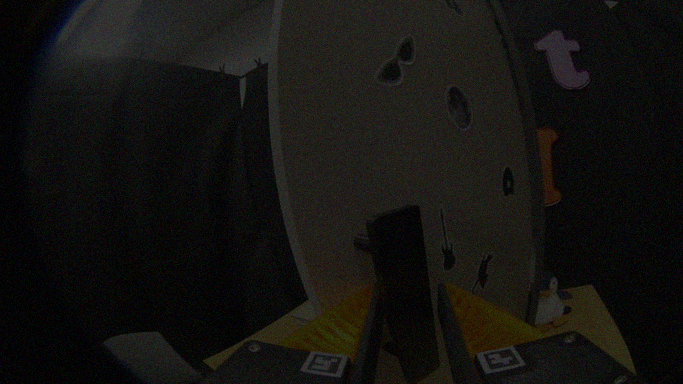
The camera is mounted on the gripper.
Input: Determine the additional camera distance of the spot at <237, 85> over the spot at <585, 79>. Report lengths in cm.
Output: 83 cm
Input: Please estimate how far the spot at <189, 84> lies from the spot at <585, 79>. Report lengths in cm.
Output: 177 cm
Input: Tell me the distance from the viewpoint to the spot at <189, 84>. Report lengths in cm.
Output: 111 cm
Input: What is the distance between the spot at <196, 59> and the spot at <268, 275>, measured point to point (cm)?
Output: 252 cm
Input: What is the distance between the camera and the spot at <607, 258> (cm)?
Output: 58 cm
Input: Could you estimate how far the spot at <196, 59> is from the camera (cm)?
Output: 215 cm
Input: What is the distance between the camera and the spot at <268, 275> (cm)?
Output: 128 cm
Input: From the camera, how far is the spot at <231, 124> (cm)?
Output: 133 cm
